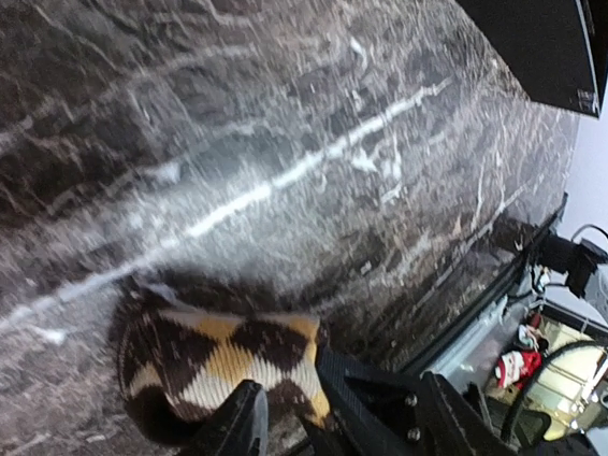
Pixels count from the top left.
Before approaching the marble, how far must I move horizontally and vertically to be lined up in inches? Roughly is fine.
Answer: left 1 inch, then up 2 inches
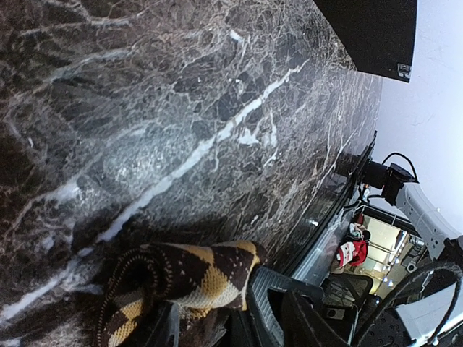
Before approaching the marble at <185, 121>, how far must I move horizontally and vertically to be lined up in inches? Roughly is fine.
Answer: left 1 inch, then up 3 inches
